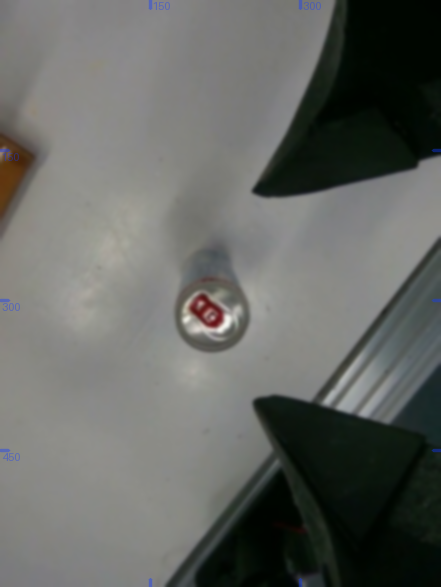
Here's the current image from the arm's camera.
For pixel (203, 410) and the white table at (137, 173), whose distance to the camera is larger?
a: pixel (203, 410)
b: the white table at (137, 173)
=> a
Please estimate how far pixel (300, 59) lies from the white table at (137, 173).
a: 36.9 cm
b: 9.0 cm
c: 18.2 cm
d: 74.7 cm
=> c
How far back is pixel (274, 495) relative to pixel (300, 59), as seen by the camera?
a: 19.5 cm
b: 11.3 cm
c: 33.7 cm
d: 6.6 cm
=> b
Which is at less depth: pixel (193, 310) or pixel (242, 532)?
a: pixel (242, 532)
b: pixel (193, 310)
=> b
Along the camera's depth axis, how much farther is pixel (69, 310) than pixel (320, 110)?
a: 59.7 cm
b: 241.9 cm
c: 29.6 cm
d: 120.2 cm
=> c
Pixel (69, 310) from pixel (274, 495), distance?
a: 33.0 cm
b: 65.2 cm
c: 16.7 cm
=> a
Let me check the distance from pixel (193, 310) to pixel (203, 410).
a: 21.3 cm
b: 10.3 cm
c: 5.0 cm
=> a
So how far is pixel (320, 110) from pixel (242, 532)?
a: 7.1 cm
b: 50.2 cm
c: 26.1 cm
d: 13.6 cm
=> b
